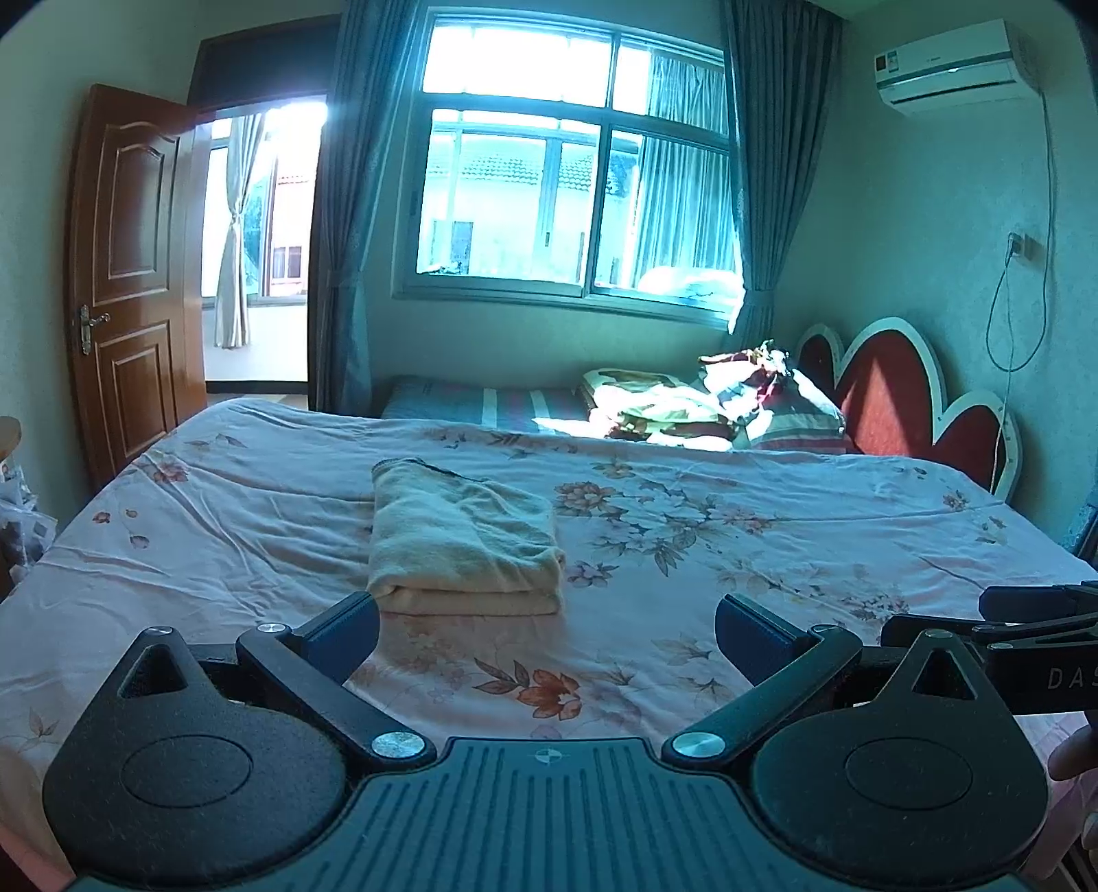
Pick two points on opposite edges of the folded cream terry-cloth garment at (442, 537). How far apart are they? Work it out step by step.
Actual span: about 21.3 cm
Edge pixels: (370, 534), (557, 543)
Span in pixels = sqrt((557 - 370)^2 + (543 - 534)^2) = 187 px
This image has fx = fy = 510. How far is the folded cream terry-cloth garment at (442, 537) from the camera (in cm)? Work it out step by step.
Depth = focal length * actual span / span in pixels = 510 * 21.3 / 187 = 58.1 cm
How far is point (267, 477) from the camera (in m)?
0.682
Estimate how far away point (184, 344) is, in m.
2.105
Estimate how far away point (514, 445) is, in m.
0.924
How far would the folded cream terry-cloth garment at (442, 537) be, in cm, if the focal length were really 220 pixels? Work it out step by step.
Depth = focal length * actual span / span in pixels = 220 * 21.3 / 187 = 25.1 cm
